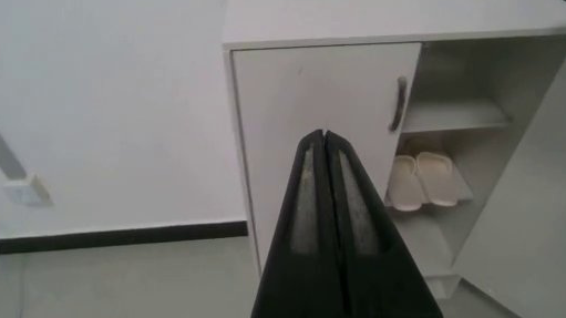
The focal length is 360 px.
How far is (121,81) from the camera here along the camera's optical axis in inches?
28.96

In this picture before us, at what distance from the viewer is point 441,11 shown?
46.6 centimetres

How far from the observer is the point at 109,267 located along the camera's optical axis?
3.400 ft

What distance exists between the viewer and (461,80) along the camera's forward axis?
0.739m

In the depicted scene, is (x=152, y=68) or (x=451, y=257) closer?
(x=152, y=68)

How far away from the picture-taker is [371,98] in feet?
1.575

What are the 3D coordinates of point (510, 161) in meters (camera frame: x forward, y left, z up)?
(0.622, -0.398, -0.004)

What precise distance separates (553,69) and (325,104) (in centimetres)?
34.8

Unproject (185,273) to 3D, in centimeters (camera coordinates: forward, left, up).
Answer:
(102.0, 27.1, -31.8)

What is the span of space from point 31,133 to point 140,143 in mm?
223

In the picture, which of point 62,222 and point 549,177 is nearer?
point 549,177

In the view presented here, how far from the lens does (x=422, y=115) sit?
2.109 feet

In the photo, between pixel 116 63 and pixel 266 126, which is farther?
pixel 116 63

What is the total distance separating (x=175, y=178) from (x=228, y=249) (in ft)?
0.918

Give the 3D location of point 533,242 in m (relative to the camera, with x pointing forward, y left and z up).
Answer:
(0.666, -0.471, -0.157)

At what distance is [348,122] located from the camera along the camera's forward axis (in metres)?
0.503

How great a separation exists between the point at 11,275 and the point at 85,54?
2.391 ft

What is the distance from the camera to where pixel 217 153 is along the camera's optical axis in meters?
0.883

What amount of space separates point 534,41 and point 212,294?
906 millimetres

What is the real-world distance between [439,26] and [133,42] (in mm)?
534

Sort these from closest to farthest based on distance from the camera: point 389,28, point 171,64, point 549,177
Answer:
point 389,28
point 549,177
point 171,64

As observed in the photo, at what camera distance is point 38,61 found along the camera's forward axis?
0.697 m

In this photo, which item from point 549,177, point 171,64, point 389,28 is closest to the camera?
point 389,28
